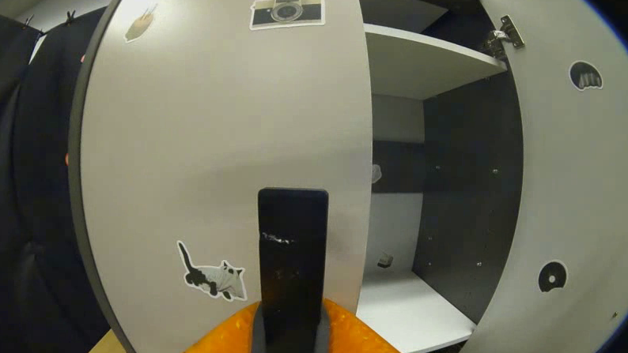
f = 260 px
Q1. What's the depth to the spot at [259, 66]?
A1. 144 mm

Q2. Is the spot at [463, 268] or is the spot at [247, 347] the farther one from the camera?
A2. The spot at [463, 268]

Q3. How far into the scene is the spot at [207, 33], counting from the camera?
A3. 146 mm

